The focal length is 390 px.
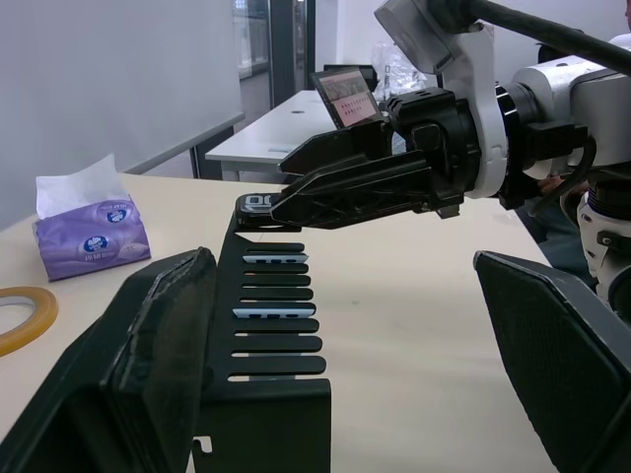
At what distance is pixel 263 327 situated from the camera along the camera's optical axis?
0.449 ft

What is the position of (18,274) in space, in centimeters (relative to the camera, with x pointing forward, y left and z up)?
(47.8, 36.9, -5.2)

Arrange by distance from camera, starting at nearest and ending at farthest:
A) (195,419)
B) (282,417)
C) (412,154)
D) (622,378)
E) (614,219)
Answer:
(622,378), (195,419), (282,417), (412,154), (614,219)

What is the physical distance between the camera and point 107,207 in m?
0.50

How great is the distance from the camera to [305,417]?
0.12 meters

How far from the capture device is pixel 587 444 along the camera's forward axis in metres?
0.06

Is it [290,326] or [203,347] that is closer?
[203,347]

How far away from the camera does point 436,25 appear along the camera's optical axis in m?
0.17

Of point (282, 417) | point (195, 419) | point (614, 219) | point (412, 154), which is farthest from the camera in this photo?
point (614, 219)

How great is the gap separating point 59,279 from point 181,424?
19.27 inches

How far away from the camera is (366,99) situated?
122.3cm

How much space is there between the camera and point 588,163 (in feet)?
0.66

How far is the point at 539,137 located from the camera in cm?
18.6

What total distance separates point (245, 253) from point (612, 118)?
197 millimetres

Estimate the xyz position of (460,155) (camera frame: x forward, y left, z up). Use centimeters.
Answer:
(18.5, -7.1, 3.8)

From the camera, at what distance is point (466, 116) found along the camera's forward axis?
0.610 ft

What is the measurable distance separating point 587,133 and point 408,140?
92 mm

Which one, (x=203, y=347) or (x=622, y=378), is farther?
(x=203, y=347)

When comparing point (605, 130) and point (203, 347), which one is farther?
point (605, 130)

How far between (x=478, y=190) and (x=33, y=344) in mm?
424

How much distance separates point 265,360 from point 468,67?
15.4 cm

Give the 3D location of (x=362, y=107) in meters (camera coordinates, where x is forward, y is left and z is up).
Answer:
(1.170, -0.148, 0.380)

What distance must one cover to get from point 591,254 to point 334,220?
23.0cm
